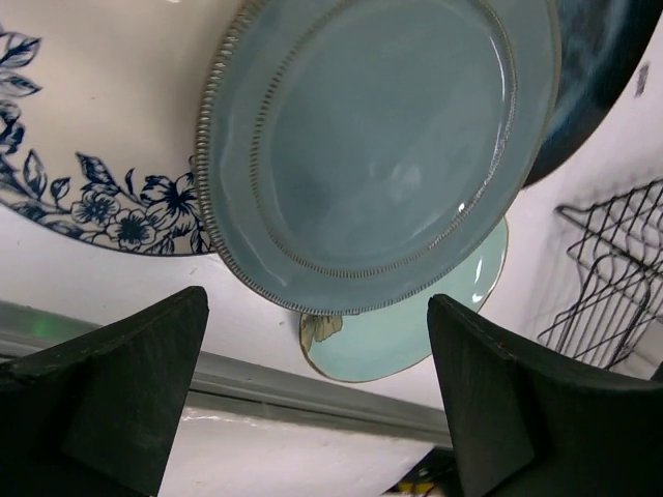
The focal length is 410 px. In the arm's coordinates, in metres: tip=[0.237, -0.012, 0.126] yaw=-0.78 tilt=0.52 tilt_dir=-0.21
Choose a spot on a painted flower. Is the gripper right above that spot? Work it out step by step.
Painted flower: at (130, 228)
Spot straight below the gripper: (255, 207)
Error right in the image ≈ -0.061 m
Error up in the image ≈ -0.011 m
Image right, in the arm's axes = (cos(yaw), sin(yaw)) = (cos(-0.78), sin(-0.78)) = (0.711, -0.703)
Image up, in the arm's axes = (-sin(yaw), cos(yaw)) = (0.703, 0.711)
Move = error right × image right + error up × image up = -0.061 × (0.711, -0.703) + (-0.011) × (0.703, 0.711) = (-0.051, 0.035) m
Goal = tip + move = (0.237, -0.012) + (-0.051, 0.035) = (0.186, 0.023) m
Length of the move = √((-0.051)² + 0.035²) = 0.062 m
Lined up (within 0.02 m)? 0.062 ≥ 0.02, so no
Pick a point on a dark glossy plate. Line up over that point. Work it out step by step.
Dark glossy plate: at (606, 33)
Spot straight below the gripper: (255, 207)
Error right in the image ≈ 0.270 m
Error up in the image ≈ 0.063 m
Image right, in the arm's axes = (cos(yaw), sin(yaw)) = (cos(-0.78), sin(-0.78)) = (0.711, -0.703)
Image up, in the arm's axes = (-sin(yaw), cos(yaw)) = (0.703, 0.711)
Move = error right × image right + error up × image up = 0.270 × (0.711, -0.703) + 0.063 × (0.703, 0.711) = (0.236, -0.145) m
Goal = tip + move = (0.237, -0.012) + (0.236, -0.145) = (0.473, -0.157) m
Length of the move = √(0.236² + (-0.145)²) = 0.277 m
Lined up before moving (within 0.02 m)? 0.277 ≥ 0.02, so no
